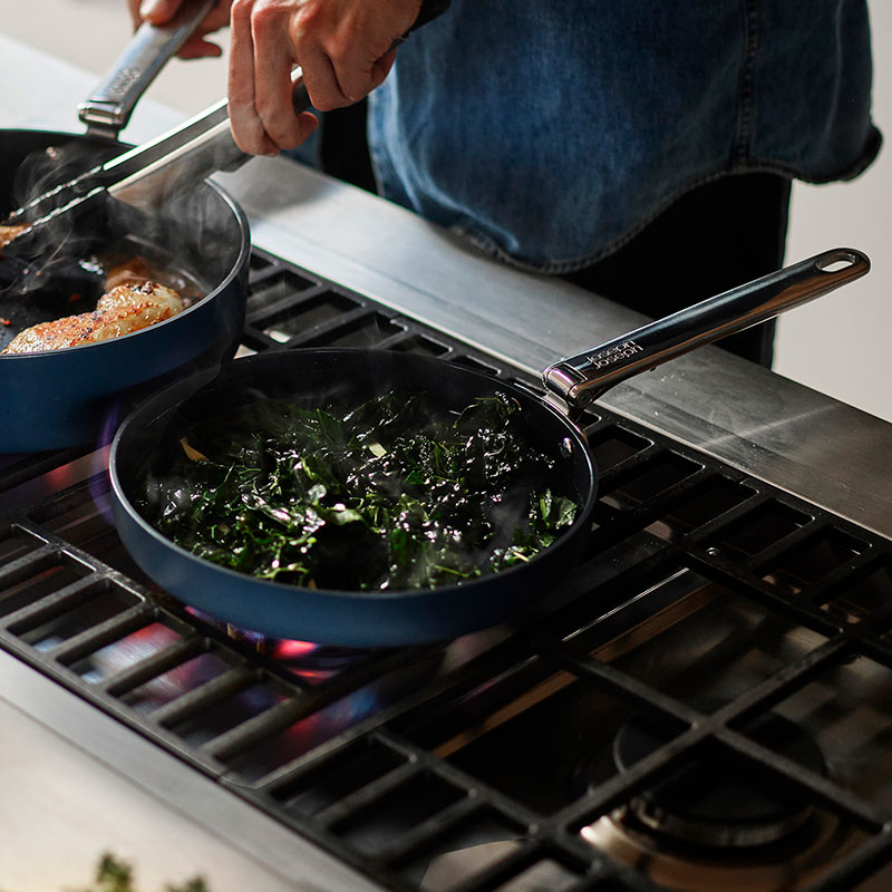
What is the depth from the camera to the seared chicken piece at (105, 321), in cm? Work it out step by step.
Edge pixels: (3, 353), (176, 292)
Real span across the line of sight ~ 10.8 cm
Span in the image = sqrt((176 - 3)**2 + (353 - 292)**2) = 183 px
Focal length ~ 3250 px
Distance = focal length * real span / span in the image = 3250 * 10.8 / 183 = 191.8 cm
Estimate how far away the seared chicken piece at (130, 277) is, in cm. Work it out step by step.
Edge pixels: (104, 284), (154, 273)
Real span across the line of sight ~ 3.2 cm
Span in the image = sqrt((154 - 104)**2 + (284 - 273)**2) = 51 px
Distance = focal length * real span / span in the image = 3250 * 3.2 / 51 = 203.9 cm
